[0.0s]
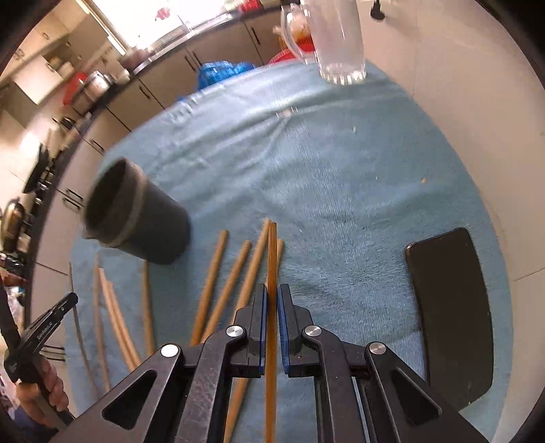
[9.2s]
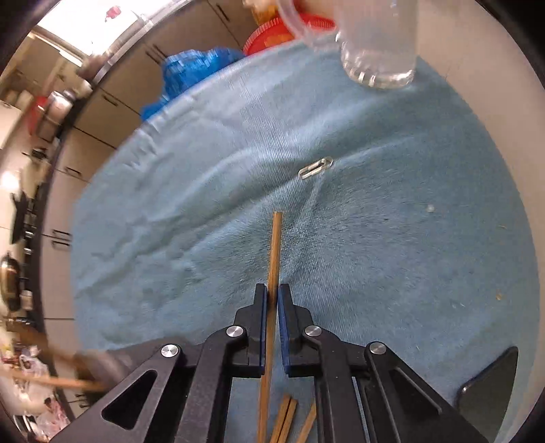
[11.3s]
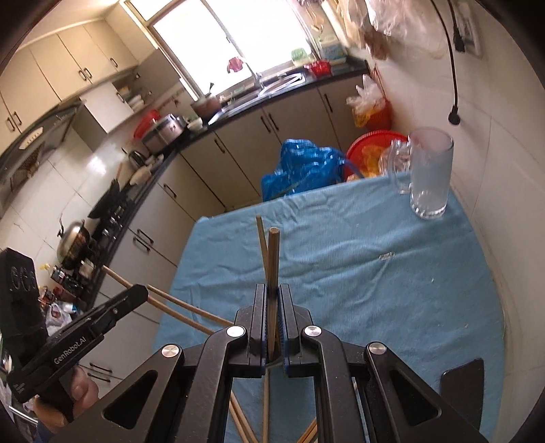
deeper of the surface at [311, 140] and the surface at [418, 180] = the surface at [311, 140]
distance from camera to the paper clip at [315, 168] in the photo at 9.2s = 5.8 in
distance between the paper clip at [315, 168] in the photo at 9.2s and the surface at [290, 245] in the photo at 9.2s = 2.4 in
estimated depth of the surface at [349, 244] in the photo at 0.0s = 6.8 in
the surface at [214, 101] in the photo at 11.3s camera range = 56.9 in
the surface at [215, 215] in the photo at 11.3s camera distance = 69.0 in
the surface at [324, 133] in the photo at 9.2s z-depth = 5.9 in
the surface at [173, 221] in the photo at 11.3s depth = 51.2 in
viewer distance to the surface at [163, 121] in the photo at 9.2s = 9.4 in
